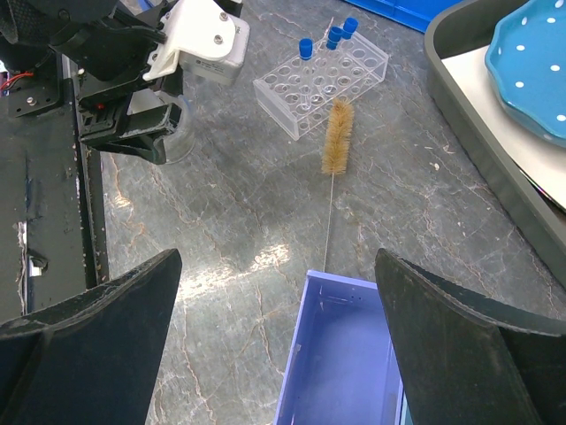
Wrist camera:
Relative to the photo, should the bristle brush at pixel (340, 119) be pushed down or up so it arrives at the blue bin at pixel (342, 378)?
down
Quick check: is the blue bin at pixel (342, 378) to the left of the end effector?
No.
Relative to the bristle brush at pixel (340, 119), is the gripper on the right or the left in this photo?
left
